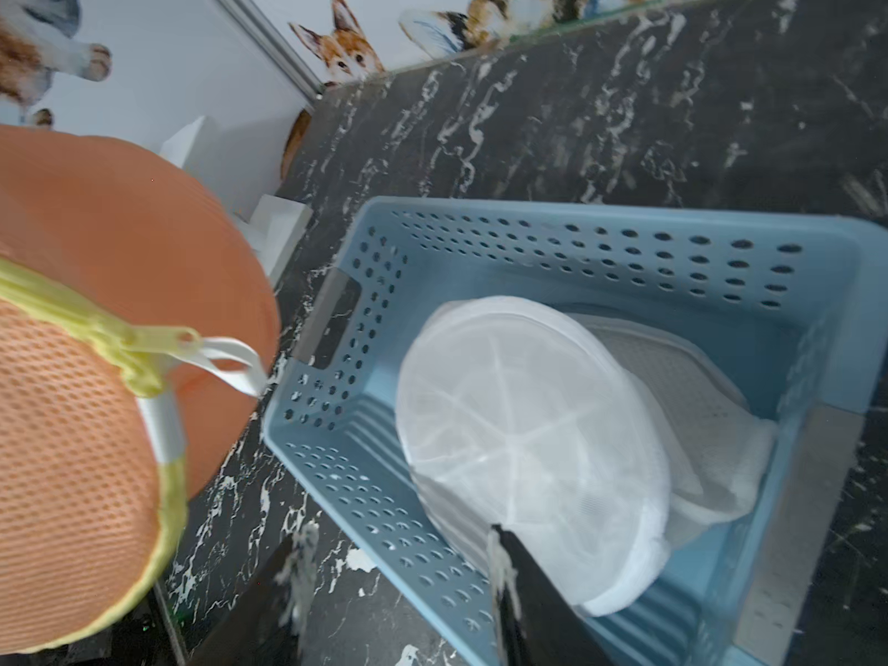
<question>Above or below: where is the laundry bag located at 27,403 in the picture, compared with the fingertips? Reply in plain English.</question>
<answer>In the picture, the laundry bag located at 27,403 is above the fingertips.</answer>
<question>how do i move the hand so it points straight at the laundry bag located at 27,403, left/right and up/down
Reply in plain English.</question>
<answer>Centering the claw on the laundry bag located at 27,403 means moving it 0.106 m to the left and 0.026 m up.</answer>
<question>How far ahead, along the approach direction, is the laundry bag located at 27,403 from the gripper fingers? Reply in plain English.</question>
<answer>Looking down the gripper's axis, the fingertips are behind the laundry bag located at 27,403 by 0.023 m.</answer>
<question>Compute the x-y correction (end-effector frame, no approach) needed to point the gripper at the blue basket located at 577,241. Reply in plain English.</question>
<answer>Aiming the tool tip at the blue basket located at 577,241 without moving forward requires 0.108 m to the right and 0.034 m up.</answer>
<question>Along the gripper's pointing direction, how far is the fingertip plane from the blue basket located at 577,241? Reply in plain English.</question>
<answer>Looking down the gripper's axis, the fingertips are behind the blue basket located at 577,241 by 0.170 m.</answer>
